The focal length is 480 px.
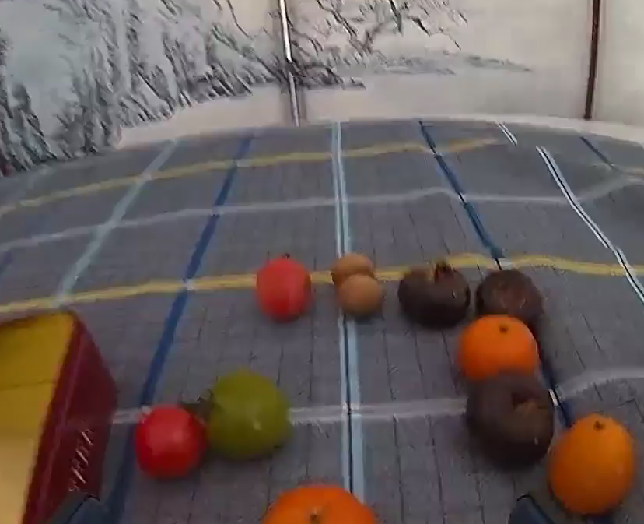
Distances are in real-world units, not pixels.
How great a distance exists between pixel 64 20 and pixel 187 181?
0.344 metres

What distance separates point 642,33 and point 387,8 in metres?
0.446

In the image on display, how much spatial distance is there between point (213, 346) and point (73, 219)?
0.348 m

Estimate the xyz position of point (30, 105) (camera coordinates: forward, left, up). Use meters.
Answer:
(0.619, 0.441, 0.265)

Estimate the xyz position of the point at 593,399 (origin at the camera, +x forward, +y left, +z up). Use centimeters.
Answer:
(21.6, -14.4, -6.5)

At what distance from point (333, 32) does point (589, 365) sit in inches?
23.14

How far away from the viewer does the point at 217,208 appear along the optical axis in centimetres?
46.9

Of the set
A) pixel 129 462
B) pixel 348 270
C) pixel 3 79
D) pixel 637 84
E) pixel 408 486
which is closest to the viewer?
pixel 408 486

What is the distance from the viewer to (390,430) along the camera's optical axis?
8.52 inches

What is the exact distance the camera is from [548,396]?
20.1cm

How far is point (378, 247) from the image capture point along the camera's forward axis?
366 millimetres

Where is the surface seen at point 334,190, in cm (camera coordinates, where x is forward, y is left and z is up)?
(47.2, -1.3, 7.1)

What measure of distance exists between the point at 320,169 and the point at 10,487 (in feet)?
1.418

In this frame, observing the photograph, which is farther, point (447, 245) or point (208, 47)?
point (208, 47)

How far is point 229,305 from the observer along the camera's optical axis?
1.050ft

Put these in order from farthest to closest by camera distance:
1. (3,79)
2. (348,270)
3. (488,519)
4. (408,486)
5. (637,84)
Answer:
(637,84) → (3,79) → (348,270) → (408,486) → (488,519)

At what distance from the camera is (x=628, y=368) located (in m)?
0.231

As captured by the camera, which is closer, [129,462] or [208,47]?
[129,462]

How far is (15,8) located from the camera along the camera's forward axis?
0.533 m

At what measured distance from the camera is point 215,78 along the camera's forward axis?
66.7 centimetres

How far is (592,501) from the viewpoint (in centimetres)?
15.4

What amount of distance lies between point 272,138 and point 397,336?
458 mm

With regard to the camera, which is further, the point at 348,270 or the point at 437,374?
the point at 348,270
